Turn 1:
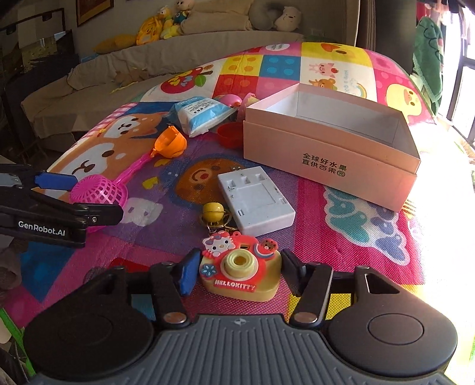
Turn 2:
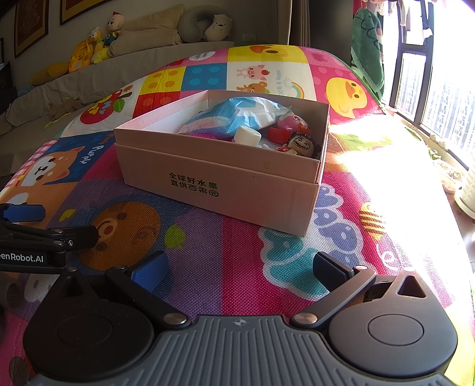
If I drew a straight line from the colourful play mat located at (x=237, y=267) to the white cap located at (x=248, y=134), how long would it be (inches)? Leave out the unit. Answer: 5.2
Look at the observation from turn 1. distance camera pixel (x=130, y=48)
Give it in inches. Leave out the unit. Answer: 49.3
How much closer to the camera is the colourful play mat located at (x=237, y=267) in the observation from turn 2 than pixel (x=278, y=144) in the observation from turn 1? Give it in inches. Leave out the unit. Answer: 3.3
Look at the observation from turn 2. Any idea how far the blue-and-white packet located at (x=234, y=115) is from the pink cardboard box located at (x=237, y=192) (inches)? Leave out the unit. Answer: 4.1
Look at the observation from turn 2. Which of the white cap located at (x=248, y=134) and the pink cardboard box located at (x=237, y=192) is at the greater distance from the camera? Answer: white cap
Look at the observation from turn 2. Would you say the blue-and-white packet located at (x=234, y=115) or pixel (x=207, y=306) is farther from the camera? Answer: blue-and-white packet located at (x=234, y=115)
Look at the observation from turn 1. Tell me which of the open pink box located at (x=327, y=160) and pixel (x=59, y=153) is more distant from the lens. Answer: pixel (x=59, y=153)
